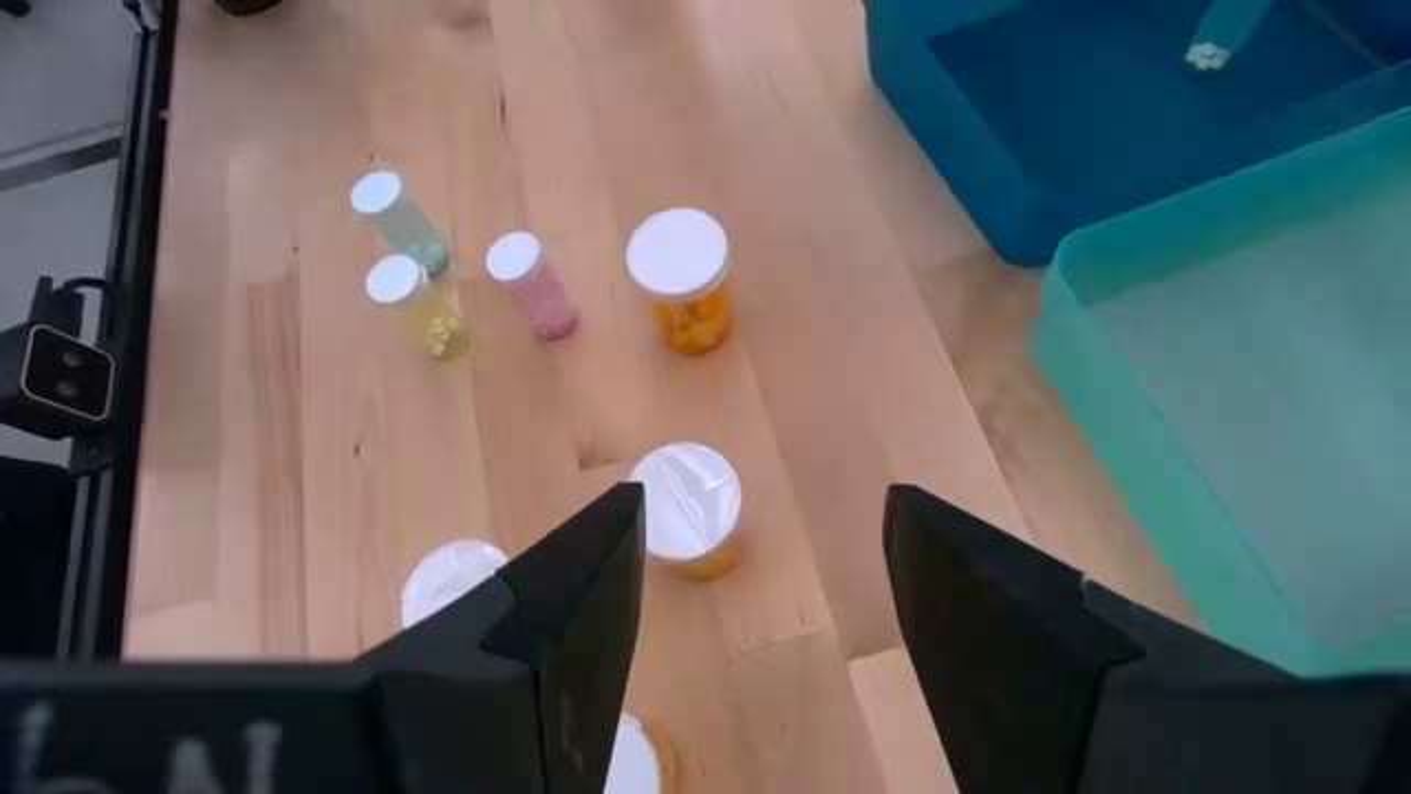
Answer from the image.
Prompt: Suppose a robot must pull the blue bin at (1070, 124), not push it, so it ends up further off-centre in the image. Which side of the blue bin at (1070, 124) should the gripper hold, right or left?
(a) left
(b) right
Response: b

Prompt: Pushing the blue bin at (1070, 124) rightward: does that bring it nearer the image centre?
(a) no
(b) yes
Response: a

